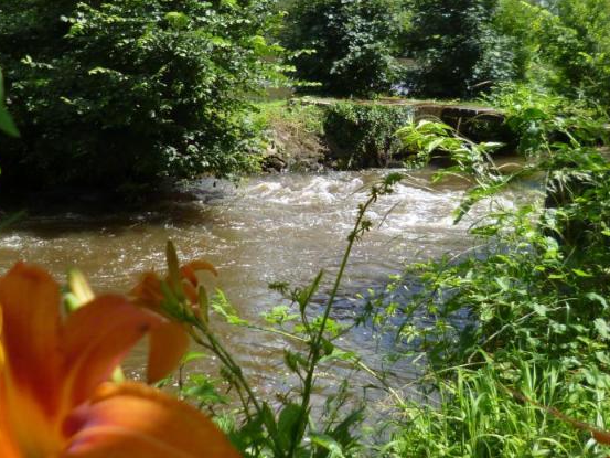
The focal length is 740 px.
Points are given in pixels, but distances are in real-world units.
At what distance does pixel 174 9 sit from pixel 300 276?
14.3ft

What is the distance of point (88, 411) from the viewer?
419 millimetres

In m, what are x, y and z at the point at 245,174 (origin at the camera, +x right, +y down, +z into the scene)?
(-0.99, -0.93, 12.29)

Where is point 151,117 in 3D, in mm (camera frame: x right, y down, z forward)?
(-2095, -1535, 9973)

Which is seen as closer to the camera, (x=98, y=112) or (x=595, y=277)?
(x=595, y=277)

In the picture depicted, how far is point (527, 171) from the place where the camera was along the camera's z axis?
4.31 metres

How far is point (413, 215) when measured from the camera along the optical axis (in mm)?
10699

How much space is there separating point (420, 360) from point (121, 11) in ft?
22.1

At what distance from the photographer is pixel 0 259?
8291mm

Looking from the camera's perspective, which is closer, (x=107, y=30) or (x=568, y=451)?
(x=568, y=451)

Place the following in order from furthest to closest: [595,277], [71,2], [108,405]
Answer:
1. [71,2]
2. [595,277]
3. [108,405]

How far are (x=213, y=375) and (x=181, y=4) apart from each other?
20.4 ft

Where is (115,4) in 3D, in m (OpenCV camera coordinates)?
(-2.58, -3.05, 9.72)

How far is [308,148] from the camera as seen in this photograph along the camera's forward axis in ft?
45.3

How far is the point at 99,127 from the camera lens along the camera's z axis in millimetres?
10150

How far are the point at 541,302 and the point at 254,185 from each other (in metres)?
8.47

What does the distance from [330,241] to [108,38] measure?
4.06m

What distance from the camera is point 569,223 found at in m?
4.60

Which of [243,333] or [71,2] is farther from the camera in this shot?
[71,2]

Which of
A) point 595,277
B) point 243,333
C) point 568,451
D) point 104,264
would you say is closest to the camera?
point 568,451

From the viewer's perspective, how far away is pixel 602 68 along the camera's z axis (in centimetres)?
1067

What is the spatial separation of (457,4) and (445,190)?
7614 mm

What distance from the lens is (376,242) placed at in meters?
9.46
